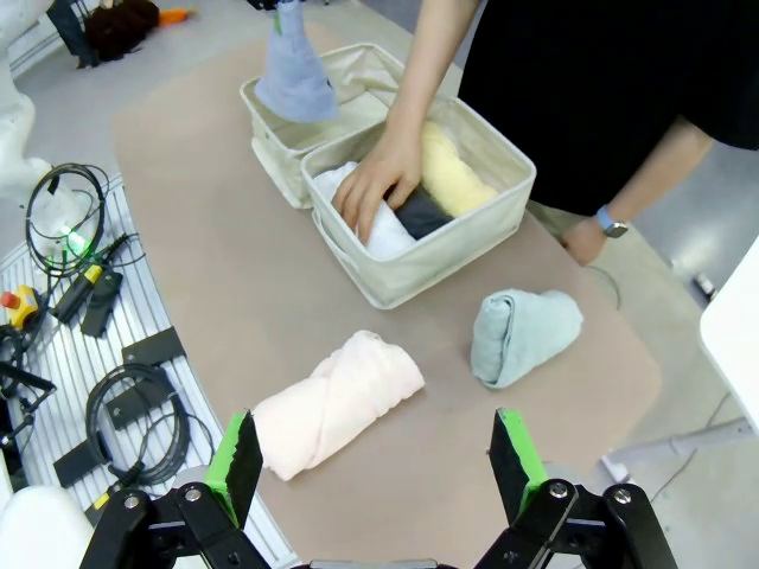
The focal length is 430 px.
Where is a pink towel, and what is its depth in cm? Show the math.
Pixel: (304, 423)
Edge pixels: (311, 374), (355, 435)
Apparent span = √((355 - 311)² + (435 - 374)²) = 75 px
Real span ≈ 9.3 cm
Depth = focal length · real span / apparent span = 430 · 9.3 / 75 = 53.3 cm
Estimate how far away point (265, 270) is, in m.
0.663
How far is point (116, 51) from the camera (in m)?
2.570
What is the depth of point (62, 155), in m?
2.083
